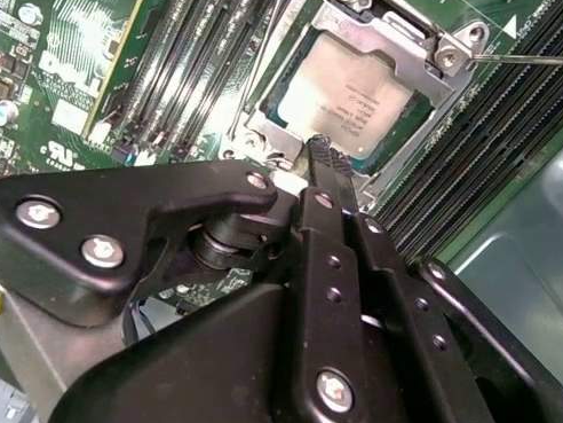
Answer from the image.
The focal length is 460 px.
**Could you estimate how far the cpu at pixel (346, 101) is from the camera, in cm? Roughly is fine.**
18

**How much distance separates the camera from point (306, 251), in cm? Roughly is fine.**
9

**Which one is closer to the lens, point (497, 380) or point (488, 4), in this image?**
point (497, 380)

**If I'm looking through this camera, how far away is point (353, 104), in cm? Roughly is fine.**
18

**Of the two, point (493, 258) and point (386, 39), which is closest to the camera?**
point (386, 39)

